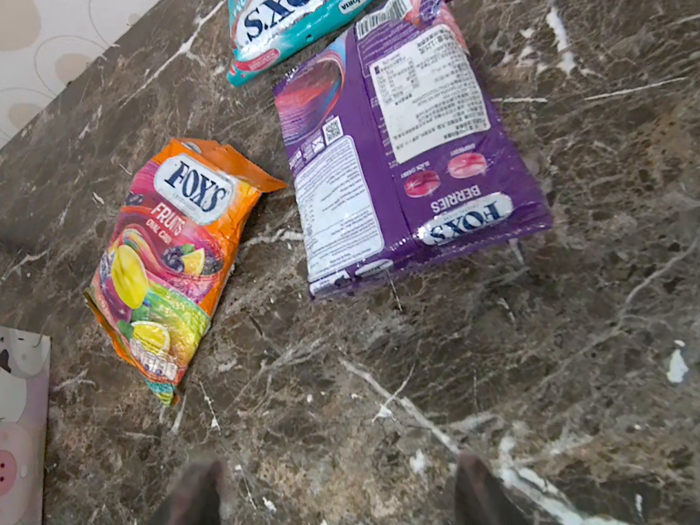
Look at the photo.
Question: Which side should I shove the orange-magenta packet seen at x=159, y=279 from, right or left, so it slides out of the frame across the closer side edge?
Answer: Right.

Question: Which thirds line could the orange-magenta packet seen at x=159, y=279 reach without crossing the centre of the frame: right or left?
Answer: Left.

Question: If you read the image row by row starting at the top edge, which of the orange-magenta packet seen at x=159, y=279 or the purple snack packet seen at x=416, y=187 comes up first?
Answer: The purple snack packet.

